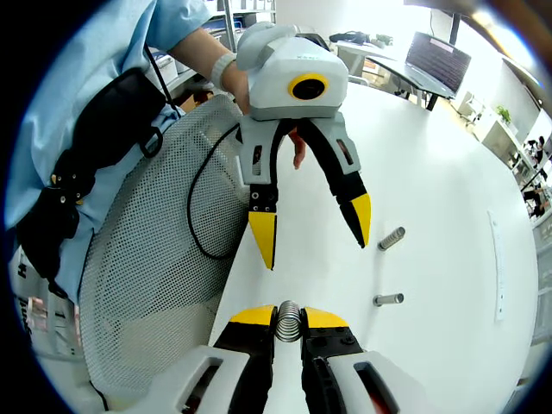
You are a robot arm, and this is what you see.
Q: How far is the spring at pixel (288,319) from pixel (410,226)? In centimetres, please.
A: 26.6cm
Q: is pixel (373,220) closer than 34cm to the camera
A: yep
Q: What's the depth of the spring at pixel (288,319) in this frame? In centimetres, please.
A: 9.6cm
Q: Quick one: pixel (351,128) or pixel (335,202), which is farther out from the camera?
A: pixel (351,128)
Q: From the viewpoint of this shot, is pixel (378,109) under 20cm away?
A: nope
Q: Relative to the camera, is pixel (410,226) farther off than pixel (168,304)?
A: yep
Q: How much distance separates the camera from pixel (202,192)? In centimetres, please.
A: 24.1cm
